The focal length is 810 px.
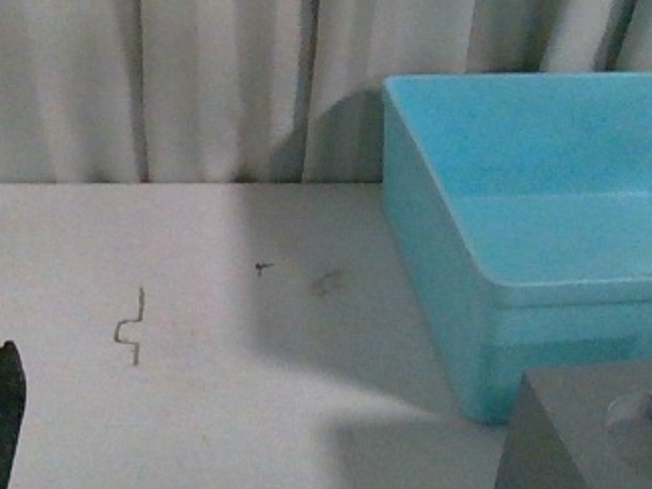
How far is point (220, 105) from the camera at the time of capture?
569 mm

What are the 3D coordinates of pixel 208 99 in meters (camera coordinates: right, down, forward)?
(-0.085, -0.104, 0.564)

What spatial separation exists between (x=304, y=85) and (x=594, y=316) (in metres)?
0.273

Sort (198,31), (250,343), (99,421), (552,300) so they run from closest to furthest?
(552,300), (99,421), (250,343), (198,31)

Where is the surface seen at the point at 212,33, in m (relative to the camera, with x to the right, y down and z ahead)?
(-0.077, -0.142, 0.527)

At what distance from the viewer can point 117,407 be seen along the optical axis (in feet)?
1.411

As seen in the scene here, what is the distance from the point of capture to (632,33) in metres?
0.584

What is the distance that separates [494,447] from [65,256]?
0.970ft

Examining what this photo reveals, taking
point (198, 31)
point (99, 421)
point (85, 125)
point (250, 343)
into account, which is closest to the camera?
point (99, 421)

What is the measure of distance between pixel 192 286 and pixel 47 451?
0.482 feet

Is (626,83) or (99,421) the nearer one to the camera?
(99,421)

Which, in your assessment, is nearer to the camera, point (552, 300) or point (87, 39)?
point (552, 300)

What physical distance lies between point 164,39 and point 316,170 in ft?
0.519

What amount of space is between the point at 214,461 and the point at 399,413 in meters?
0.103

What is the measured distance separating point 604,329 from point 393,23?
0.251 meters

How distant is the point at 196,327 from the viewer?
0.484 metres

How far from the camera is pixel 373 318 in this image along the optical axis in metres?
0.501

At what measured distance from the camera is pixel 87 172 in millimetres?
599

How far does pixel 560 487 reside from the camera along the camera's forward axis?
1.083 ft

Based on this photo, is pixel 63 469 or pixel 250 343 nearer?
pixel 63 469

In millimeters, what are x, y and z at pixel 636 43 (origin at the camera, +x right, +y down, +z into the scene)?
(222, -145, 585)

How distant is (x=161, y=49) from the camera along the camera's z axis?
20.88 inches

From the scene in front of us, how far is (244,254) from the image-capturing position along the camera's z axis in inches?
21.46
